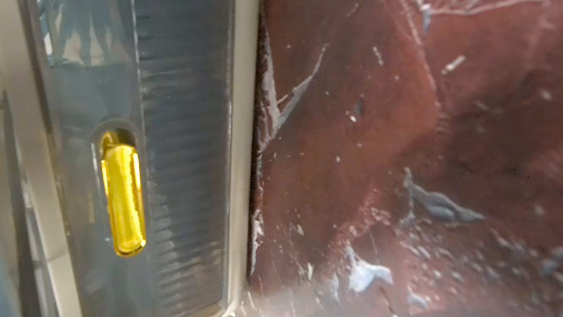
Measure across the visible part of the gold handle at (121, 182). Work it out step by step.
Real size ≈ 4.9 cm
Edge pixels: (117, 131), (128, 257)
Size in the image = √((128 − 117)² + (257 − 131)²) = 126 px
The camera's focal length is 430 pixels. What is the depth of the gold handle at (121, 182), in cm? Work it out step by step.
Distance = focal length × real size / size in the image = 430 × 4.9 / 126 = 16.7 cm
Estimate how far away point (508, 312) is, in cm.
8.8
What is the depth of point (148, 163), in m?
0.169
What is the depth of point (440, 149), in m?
0.099
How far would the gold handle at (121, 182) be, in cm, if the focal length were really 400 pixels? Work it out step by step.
Distance = focal length × real size / size in the image = 400 × 4.9 / 126 = 15.6 cm
